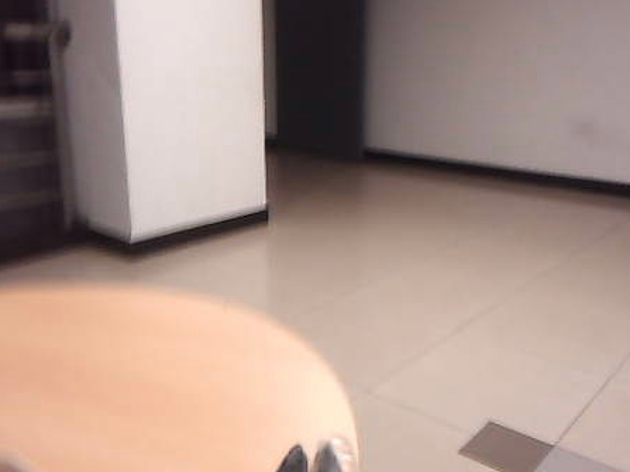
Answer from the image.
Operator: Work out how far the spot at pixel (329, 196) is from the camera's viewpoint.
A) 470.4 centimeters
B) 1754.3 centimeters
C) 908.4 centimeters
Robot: A)
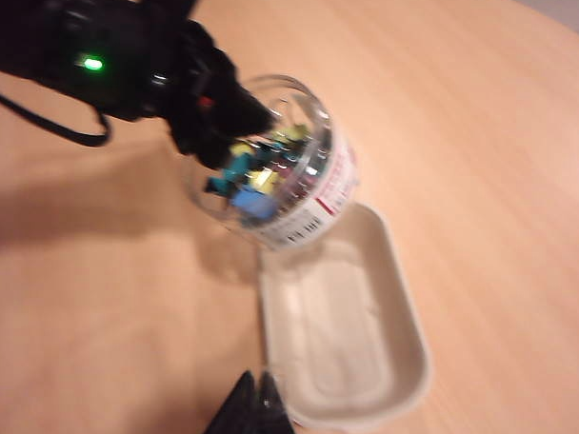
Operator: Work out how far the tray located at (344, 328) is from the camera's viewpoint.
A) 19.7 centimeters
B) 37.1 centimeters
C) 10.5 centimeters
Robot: B)
